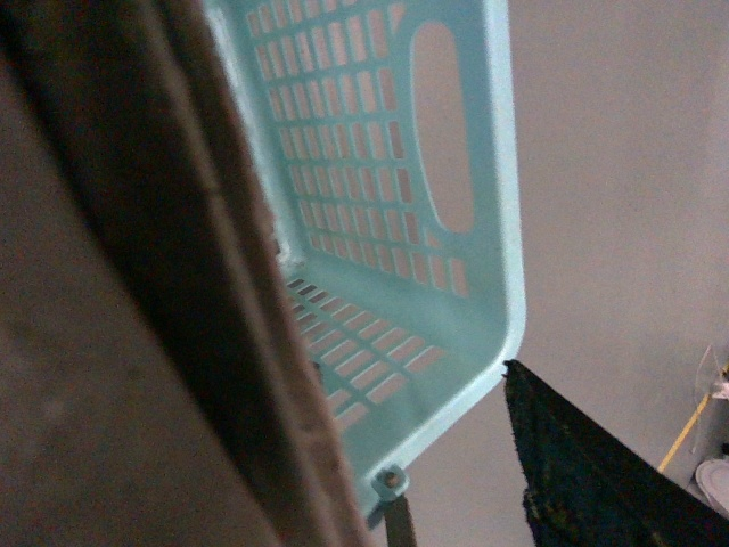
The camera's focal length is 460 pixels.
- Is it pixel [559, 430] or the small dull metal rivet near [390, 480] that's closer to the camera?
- Pixel [559, 430].
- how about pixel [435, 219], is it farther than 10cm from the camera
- yes
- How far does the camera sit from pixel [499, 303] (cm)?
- 26.2cm.
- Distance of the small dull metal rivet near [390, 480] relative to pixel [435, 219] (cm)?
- I get 14.7cm.
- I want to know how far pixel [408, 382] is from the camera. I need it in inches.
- It's 10.5in away.
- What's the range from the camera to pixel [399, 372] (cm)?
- Maybe 27.4cm.
